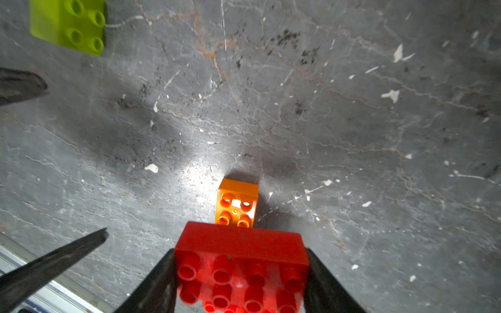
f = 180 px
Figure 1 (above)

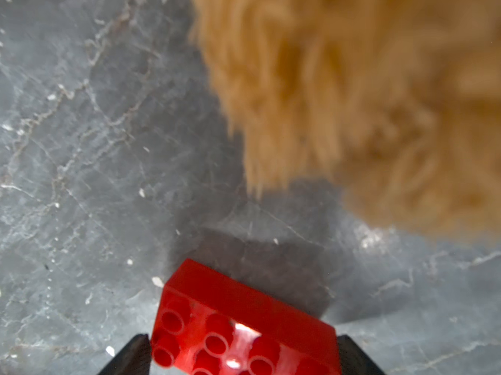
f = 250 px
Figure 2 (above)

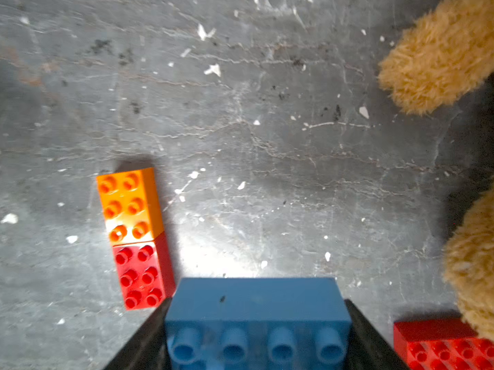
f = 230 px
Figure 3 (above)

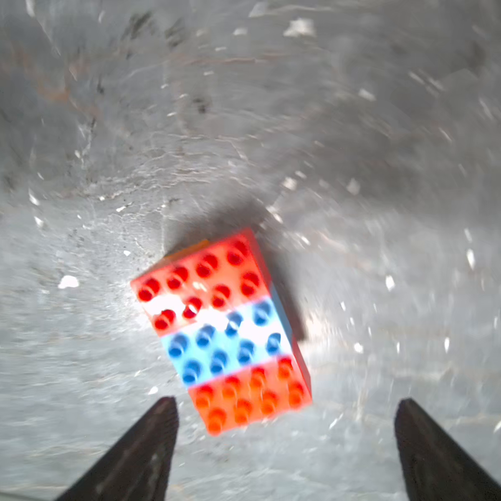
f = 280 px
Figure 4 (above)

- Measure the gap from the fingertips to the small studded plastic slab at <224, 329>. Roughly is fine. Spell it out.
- Six centimetres
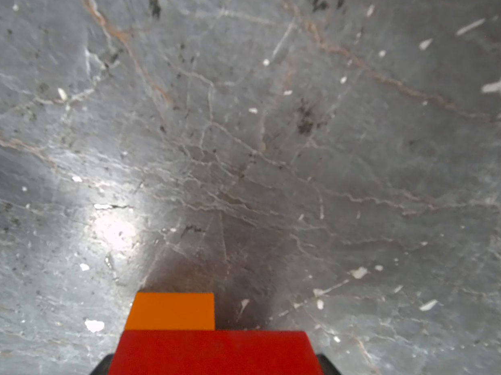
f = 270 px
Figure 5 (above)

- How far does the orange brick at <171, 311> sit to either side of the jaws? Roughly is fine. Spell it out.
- Left two centimetres
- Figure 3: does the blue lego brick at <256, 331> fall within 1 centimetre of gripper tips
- No
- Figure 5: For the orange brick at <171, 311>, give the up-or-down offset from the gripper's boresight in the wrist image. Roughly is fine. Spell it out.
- Up one centimetre
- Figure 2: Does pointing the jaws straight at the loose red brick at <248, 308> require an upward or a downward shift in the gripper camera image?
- Up
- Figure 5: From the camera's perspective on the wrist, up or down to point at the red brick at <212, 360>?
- Up
